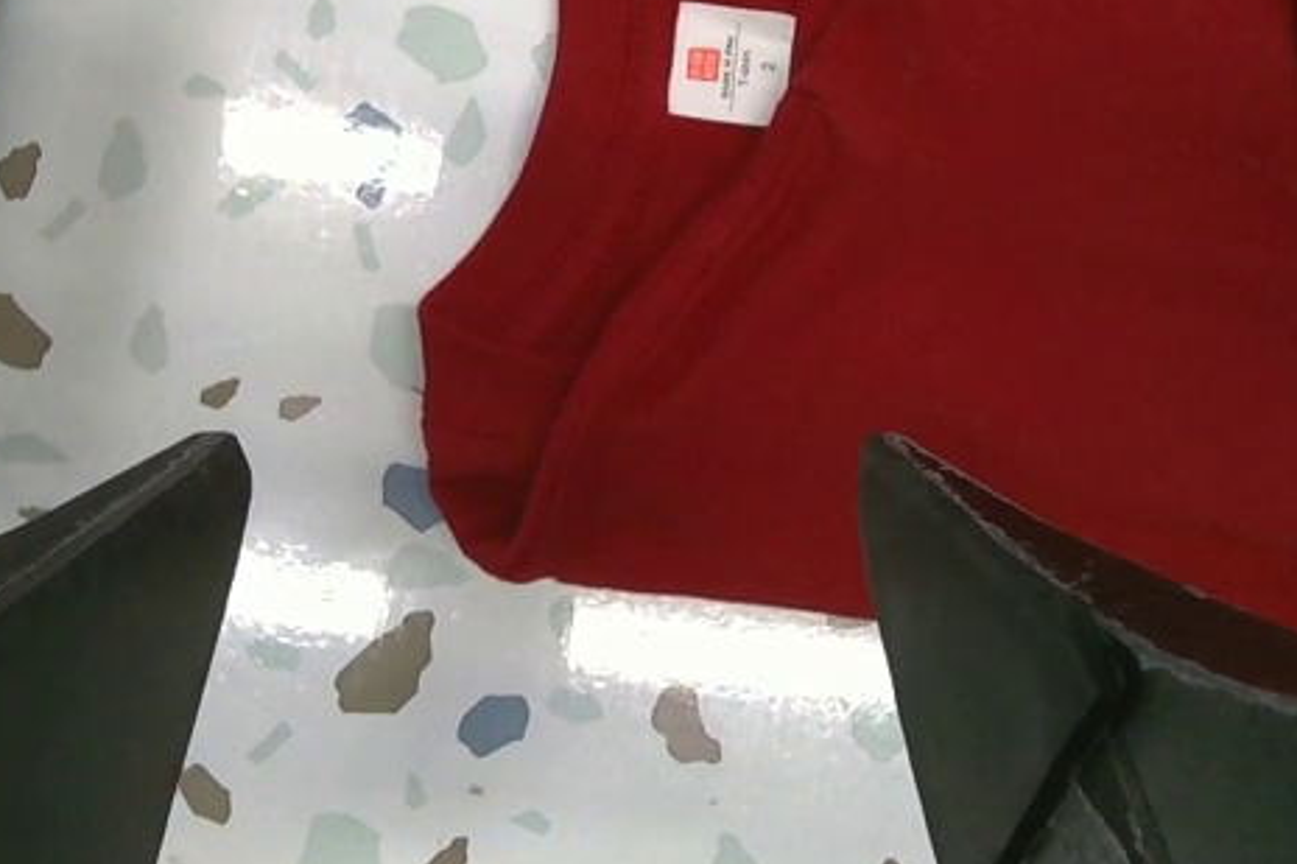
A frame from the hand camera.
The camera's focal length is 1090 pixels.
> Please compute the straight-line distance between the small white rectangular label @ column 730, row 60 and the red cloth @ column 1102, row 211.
8.8 centimetres
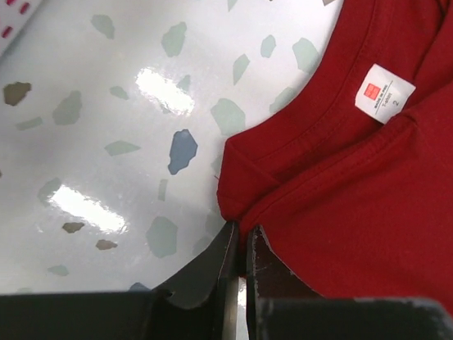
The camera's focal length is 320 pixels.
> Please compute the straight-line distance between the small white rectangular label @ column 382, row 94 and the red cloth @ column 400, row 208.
6.0 centimetres
